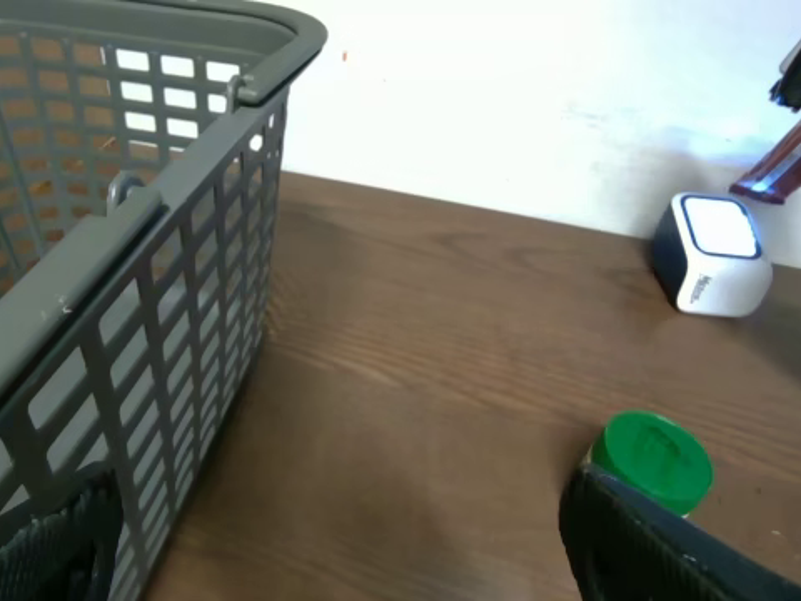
From the fingertips, the distance to the green round lid comes to 327 millimetres.
